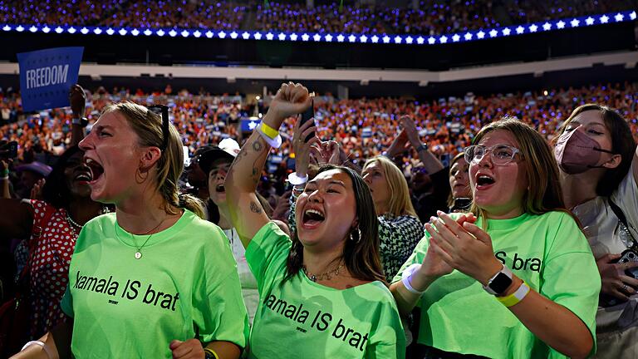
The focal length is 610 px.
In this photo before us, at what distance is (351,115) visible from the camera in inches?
1022

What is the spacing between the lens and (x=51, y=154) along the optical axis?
11.6 meters

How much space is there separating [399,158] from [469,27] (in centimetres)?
2354

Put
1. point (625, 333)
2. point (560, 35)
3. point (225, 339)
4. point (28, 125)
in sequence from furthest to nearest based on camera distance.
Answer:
point (560, 35), point (28, 125), point (625, 333), point (225, 339)

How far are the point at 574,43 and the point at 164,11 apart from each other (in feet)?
61.2

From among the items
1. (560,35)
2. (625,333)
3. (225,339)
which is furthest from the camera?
(560,35)

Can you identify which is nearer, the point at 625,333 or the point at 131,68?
the point at 625,333

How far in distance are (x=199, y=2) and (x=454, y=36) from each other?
41.2ft

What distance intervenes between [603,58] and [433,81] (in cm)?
741

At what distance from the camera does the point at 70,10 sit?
28422mm

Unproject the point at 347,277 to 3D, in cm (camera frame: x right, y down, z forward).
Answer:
(10, 34, 214)

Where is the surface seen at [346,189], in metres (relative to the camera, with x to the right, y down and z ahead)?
(0.10, 0.04, 2.24)

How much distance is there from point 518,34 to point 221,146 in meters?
26.7

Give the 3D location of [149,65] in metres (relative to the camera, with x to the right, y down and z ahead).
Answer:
(-7.61, -5.12, 27.55)

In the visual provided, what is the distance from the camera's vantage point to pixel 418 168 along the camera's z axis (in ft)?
20.3

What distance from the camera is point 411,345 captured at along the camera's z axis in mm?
2602

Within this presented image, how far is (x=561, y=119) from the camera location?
22844 mm

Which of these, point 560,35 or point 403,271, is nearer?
point 403,271

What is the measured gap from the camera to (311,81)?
28719 millimetres

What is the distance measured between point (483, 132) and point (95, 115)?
21205 mm

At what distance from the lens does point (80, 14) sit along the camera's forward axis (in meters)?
28.2

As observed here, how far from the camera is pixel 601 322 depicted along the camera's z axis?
7.86 feet

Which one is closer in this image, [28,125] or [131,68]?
[28,125]
